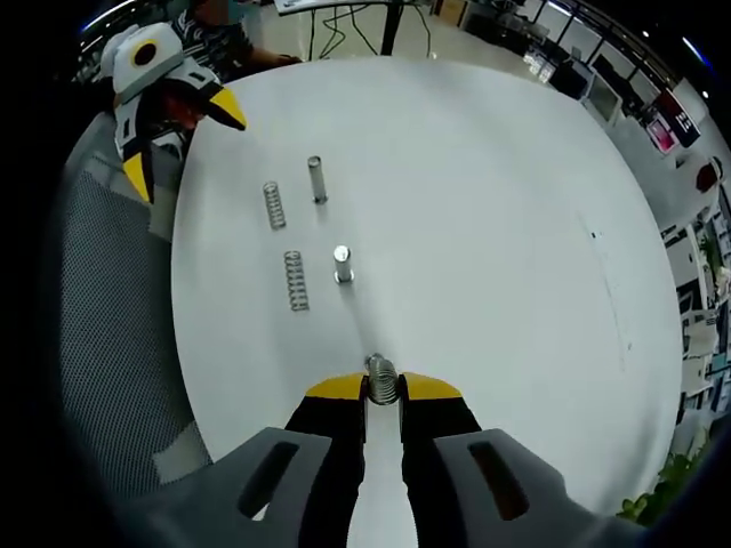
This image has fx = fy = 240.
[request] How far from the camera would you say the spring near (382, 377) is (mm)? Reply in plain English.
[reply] The spring near (382, 377) sits 121 millimetres from the camera.
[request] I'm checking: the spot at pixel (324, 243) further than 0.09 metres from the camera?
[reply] yes
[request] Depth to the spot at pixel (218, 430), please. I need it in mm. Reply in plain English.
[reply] From where the picture was taken, the spot at pixel (218, 430) is about 157 millimetres away.
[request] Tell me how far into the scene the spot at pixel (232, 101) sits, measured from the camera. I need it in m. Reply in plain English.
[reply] The depth of the spot at pixel (232, 101) is 0.141 metres.
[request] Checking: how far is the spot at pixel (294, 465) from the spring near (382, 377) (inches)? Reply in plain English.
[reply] The Euclidean distance from the spot at pixel (294, 465) to the spring near (382, 377) measures 3.3 inches.
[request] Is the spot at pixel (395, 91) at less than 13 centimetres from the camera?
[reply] no
